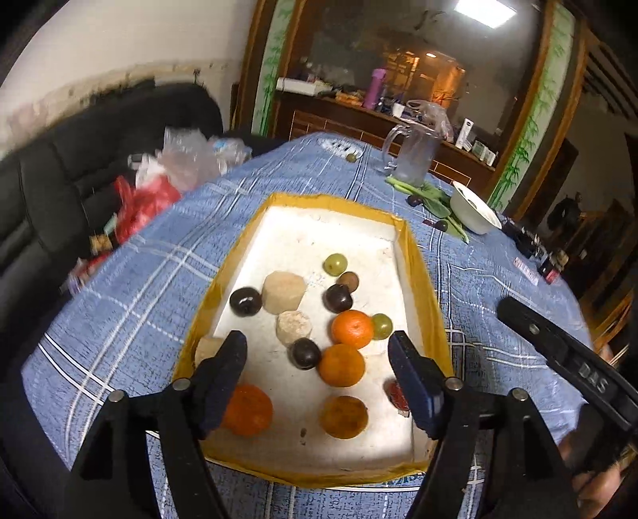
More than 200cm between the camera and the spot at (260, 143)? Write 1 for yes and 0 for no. 0
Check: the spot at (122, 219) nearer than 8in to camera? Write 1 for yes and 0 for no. 0
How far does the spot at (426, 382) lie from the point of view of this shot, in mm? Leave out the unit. 74
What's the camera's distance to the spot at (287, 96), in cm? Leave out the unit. 106.1
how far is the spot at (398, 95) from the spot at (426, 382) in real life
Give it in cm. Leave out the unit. 139.3
